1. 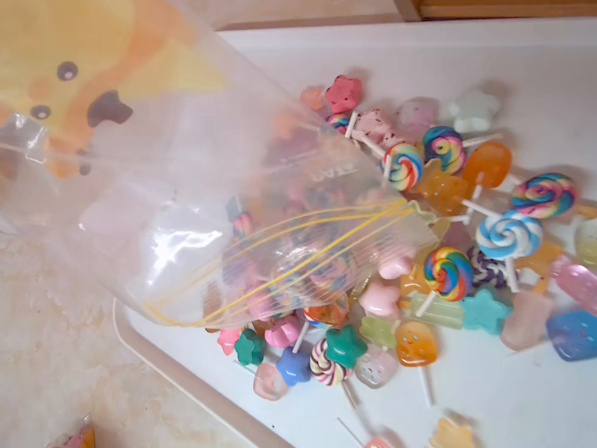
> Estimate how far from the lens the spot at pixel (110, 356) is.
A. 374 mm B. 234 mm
A
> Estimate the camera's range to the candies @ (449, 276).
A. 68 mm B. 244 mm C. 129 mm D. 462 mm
B
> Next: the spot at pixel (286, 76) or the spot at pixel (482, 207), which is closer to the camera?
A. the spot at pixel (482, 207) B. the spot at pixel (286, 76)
A
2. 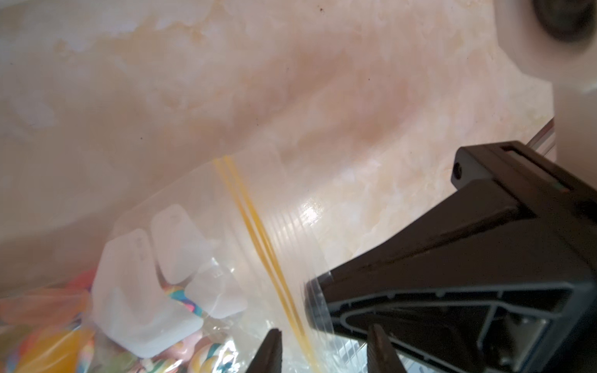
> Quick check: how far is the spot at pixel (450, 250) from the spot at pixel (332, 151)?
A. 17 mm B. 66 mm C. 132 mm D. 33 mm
C
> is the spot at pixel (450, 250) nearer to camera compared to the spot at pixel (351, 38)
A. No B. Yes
B
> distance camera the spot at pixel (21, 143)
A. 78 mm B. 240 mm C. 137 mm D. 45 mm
C
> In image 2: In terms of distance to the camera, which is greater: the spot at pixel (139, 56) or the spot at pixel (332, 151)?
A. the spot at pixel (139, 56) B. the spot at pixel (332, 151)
B
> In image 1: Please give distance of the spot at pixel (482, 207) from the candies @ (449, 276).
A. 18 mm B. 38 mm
B
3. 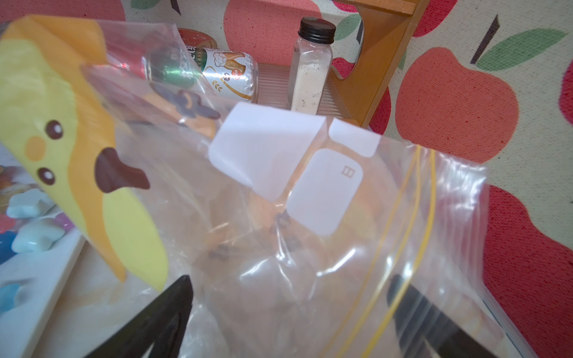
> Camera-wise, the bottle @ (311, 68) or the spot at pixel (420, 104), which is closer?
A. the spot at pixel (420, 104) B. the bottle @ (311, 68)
B
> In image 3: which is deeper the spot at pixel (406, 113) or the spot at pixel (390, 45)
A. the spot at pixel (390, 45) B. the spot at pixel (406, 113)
B
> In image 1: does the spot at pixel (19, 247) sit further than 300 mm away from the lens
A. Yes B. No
A
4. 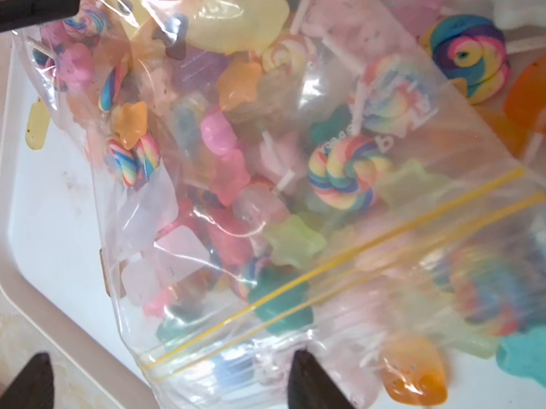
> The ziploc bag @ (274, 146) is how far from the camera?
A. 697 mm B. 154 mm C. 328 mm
B
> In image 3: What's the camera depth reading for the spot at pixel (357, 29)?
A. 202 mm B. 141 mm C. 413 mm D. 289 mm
C
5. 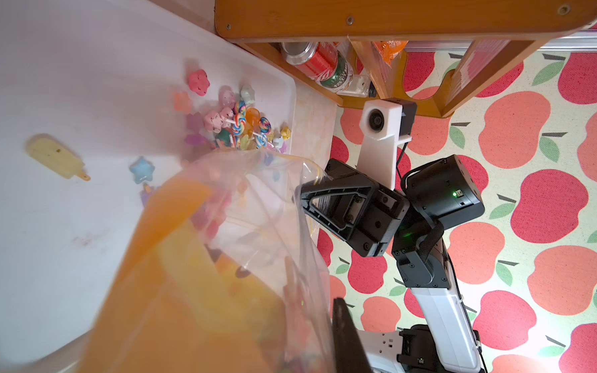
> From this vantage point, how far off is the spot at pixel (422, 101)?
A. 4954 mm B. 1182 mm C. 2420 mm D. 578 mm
D
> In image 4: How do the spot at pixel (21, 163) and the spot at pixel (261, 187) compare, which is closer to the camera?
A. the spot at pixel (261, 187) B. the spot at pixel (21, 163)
A
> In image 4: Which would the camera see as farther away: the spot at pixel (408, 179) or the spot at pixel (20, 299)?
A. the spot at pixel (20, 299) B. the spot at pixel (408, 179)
A
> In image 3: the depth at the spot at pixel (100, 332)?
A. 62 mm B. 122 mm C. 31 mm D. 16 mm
B
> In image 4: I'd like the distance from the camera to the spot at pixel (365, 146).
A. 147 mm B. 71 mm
A
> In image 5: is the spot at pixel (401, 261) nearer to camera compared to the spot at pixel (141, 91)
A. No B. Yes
A
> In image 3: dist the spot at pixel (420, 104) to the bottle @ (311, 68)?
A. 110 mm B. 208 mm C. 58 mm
B
